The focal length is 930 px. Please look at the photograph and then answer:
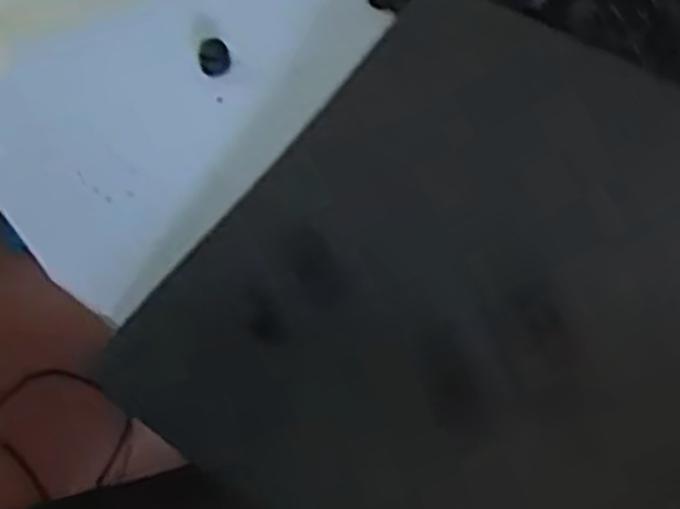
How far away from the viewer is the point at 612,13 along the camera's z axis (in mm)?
437

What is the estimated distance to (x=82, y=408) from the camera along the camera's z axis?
1.131 m

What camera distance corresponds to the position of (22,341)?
1.196 m

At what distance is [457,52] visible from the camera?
41.2 cm

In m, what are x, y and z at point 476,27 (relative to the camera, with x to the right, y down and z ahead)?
(0.060, -0.100, 0.411)

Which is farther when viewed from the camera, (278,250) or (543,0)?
(543,0)

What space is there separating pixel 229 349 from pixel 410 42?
0.530 ft

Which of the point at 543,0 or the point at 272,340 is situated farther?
the point at 543,0

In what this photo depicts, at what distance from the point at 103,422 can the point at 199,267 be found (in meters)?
0.789

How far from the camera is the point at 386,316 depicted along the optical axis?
16.00 inches

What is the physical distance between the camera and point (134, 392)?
41.7 centimetres

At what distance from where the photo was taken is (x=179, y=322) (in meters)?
0.403

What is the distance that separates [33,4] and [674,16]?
1.344 ft

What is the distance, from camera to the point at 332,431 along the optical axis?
1.475 ft

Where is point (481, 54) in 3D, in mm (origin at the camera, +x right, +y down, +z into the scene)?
(63, -89, 410)

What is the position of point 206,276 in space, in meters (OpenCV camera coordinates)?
(-0.058, 0.010, 0.408)

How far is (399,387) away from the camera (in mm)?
432

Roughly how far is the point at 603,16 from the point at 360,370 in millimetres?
203

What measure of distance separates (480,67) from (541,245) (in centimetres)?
8.5

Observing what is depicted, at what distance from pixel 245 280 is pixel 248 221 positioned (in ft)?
0.087
